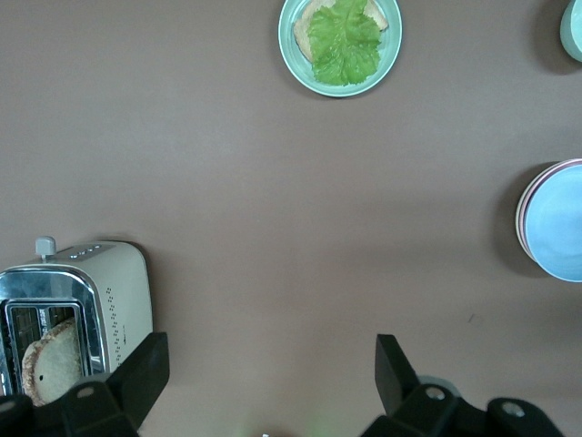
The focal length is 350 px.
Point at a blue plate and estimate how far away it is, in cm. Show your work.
Location: (555, 209)
Edges: (553, 175), (553, 275)
Apparent size = 275 - 175 = 100 px
Physical size ≈ 16.8 cm
Depth = focal length * physical size / apparent size = 350 * 16.8 / 100 = 58.8 cm
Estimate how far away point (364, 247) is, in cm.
63.6
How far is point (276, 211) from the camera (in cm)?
62.7
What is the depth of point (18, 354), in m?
0.494
